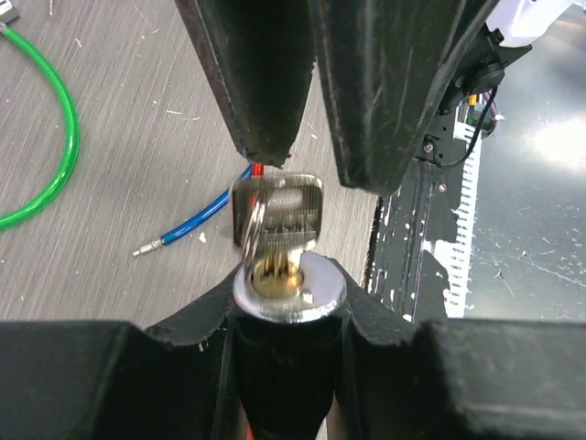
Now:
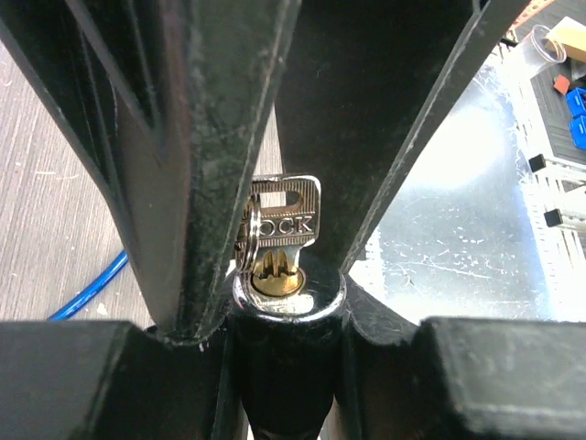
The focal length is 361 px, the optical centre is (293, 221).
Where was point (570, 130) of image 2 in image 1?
out of view
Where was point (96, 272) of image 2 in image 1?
[202, 205]
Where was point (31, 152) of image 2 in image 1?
[165, 93]
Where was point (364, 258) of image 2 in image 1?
[454, 240]
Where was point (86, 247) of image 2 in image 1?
[197, 182]
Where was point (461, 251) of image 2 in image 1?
[571, 255]
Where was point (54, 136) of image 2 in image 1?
[185, 80]
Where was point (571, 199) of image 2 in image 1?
out of view
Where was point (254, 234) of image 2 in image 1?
moved
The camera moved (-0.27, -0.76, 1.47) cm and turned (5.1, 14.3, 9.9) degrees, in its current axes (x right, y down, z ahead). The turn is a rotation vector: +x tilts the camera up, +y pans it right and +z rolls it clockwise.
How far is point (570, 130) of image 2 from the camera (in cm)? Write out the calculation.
Match in image 1: out of view, so can't triangulate
Estimated depth ≈ 245.0 cm
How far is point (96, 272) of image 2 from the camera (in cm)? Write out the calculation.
Match in image 1: (202, 205)
Lens distortion: small
Corrected for the turn = (202, 205) rotated by (-5.1, -14.3, -9.9) degrees = (99, 263)
Parallax in y = 263 - 272 = -9 px, too small to triangulate
Estimated depth ≈ 35.5 cm
